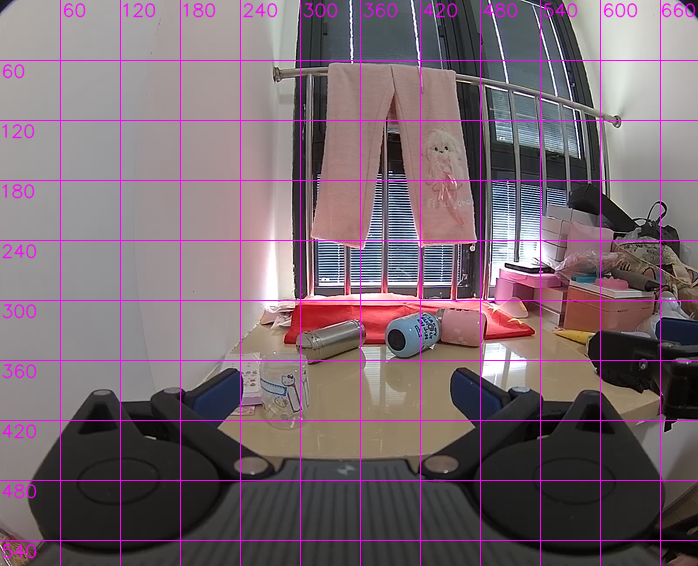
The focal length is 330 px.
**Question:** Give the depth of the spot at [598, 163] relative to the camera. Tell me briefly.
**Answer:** Close to 111.1 cm.

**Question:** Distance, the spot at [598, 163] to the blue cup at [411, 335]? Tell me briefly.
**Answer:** The distance is about 134.4 cm.

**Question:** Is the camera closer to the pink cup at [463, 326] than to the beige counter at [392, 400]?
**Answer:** nope

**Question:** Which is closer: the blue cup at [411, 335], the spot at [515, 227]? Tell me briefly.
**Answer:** The blue cup at [411, 335] is nearer the lens.

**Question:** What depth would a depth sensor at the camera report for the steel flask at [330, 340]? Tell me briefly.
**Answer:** Somewhere near 66.6 cm.

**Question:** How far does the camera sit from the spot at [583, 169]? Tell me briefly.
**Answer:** 109.3 cm, roughly.

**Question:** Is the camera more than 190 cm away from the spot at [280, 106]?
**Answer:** nope

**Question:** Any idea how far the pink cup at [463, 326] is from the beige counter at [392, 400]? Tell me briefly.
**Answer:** Roughly 29.2 cm.

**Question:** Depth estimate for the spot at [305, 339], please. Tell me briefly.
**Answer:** Maybe 64.9 cm.

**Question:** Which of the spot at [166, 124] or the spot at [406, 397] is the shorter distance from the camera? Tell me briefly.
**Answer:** That's the spot at [166, 124].

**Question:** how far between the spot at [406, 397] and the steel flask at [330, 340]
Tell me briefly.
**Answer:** Close to 22.2 cm.

